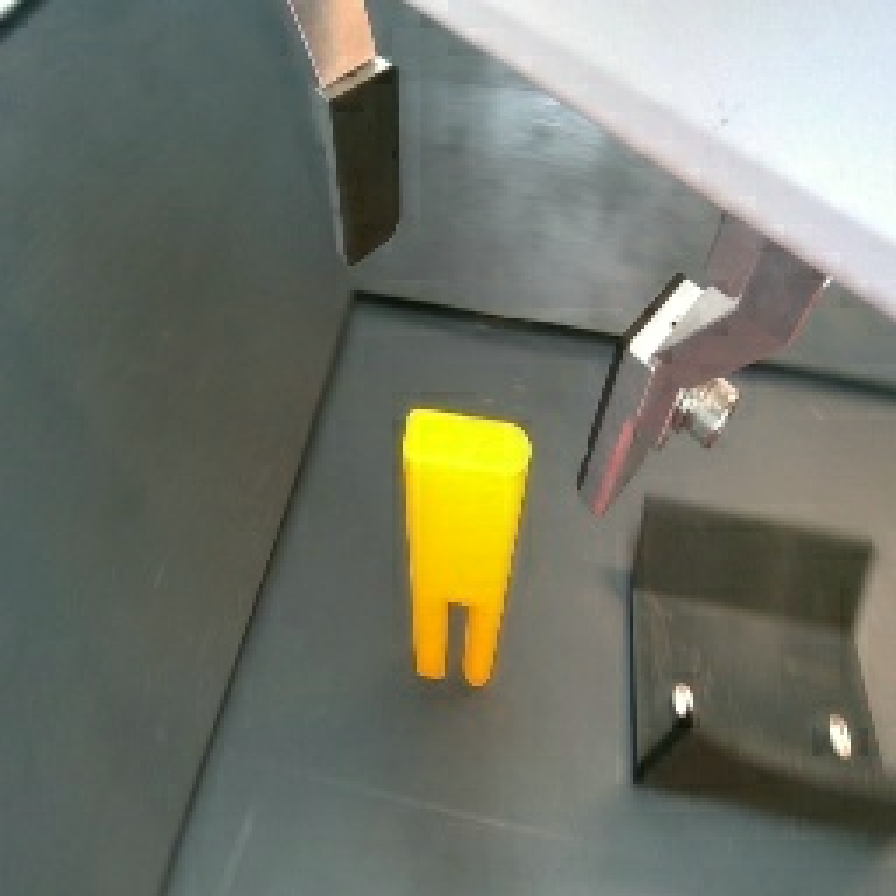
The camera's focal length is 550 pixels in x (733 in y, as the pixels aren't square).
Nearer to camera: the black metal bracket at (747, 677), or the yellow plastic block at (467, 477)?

Of the two, the black metal bracket at (747, 677) and the yellow plastic block at (467, 477), the one nearest the camera is the yellow plastic block.

